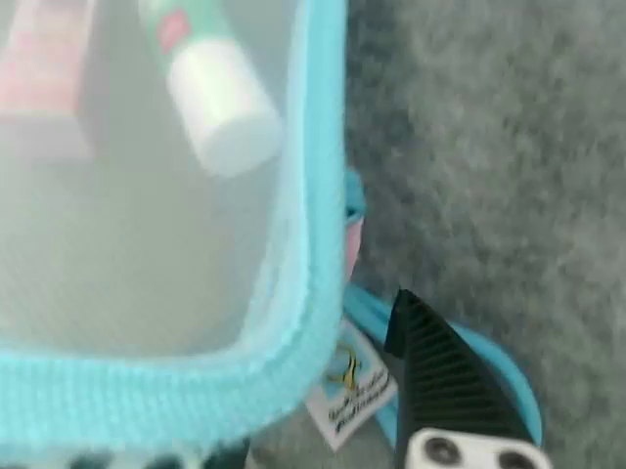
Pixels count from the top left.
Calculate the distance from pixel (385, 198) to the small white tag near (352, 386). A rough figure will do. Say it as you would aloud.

Six centimetres

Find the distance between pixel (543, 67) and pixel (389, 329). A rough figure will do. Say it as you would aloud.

Eleven centimetres

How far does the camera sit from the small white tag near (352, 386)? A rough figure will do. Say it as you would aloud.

Fifteen centimetres

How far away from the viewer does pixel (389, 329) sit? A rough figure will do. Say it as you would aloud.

Fourteen centimetres

